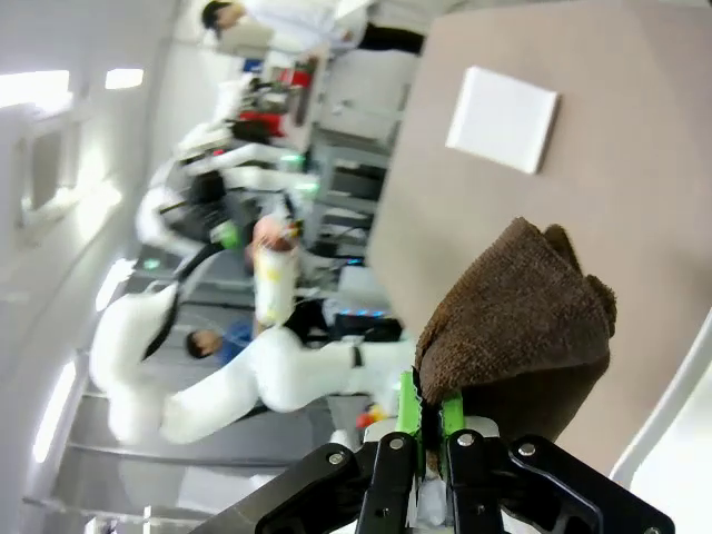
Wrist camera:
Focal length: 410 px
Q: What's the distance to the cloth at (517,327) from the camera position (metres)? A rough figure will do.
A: Roughly 0.11 metres from the viewpoint.
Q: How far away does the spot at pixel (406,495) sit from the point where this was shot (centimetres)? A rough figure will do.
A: Somewhere near 8 centimetres.
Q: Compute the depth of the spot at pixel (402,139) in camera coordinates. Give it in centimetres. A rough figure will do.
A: 84 centimetres, roughly.
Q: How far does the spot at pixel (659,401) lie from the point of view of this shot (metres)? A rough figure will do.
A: The depth is 0.27 metres.
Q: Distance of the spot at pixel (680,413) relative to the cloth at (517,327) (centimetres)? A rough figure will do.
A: Straight line: 28 centimetres.
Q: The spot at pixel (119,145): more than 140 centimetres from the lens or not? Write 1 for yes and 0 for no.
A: 1
